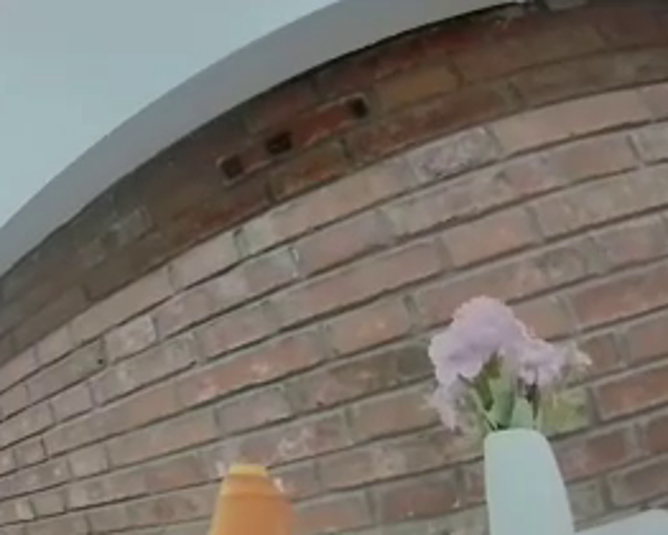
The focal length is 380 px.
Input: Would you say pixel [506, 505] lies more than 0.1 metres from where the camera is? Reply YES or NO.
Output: YES.
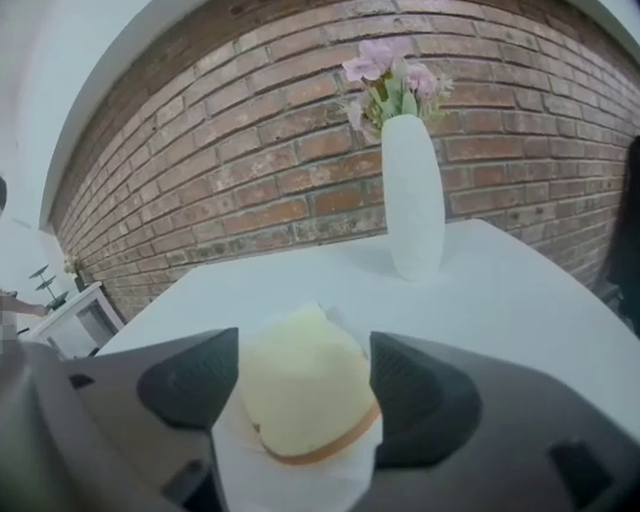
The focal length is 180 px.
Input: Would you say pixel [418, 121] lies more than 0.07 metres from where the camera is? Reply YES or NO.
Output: YES.
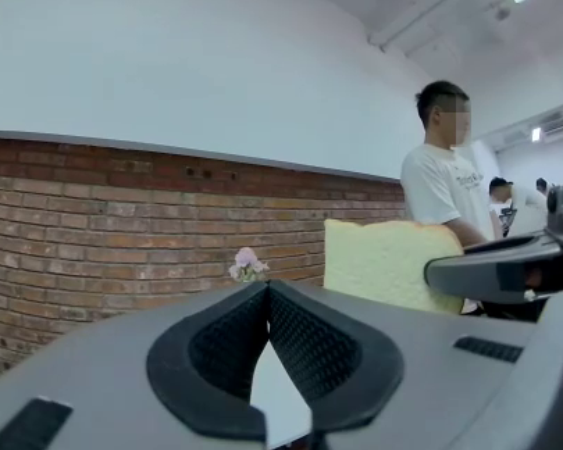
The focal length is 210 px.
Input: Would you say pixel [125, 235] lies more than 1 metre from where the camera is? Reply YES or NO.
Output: NO.
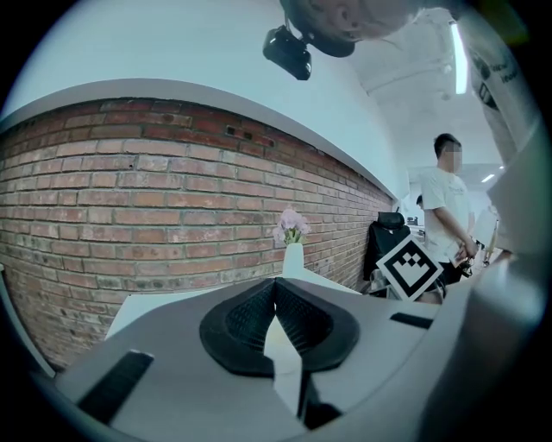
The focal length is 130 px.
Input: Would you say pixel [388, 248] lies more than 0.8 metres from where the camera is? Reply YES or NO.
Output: YES.
